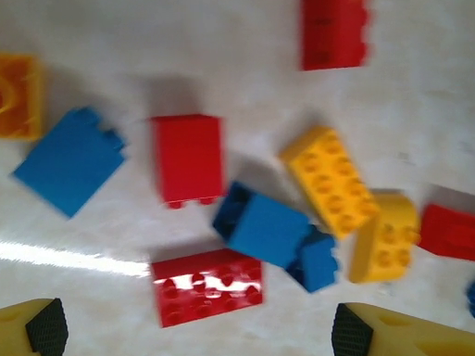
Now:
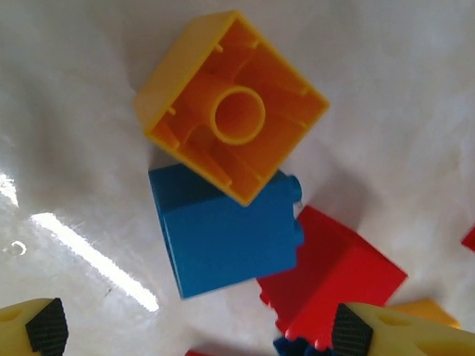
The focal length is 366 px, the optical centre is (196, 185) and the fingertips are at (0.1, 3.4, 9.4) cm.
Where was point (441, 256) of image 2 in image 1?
[294, 89]
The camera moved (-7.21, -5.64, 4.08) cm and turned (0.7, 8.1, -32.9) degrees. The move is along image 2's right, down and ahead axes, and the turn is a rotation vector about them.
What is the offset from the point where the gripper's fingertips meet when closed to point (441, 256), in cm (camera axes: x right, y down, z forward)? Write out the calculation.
In image 1: (294, 89)
Lens distortion: small
With the camera's turn undone = (294, 89) rotated by (-0.7, -8.1, 32.9) degrees = (276, 149)
Shift in x = 276 - 441 = -165 px
Pixels from centre = 276 - 196 = 80 px
Depth = (focal length * move right - pixels from centre * move ahead) / shift = (366 * (-7.21) - 80 * 4.08) / (-165) = (-2638.86 - 326.4) / (-165) = -2965.26 / (-165) = 18.0 cm
Right of the camera ~ 12.2 cm
Down from the camera ~ 3.5 cm
Offset = (right, down, depth) - fingertips = (12.2, 3.5, 18.0) - (0.1, 3.4, 9.4) = (12.1, 0.1, 8.6) cm
Is that point where the fingertips would close? no
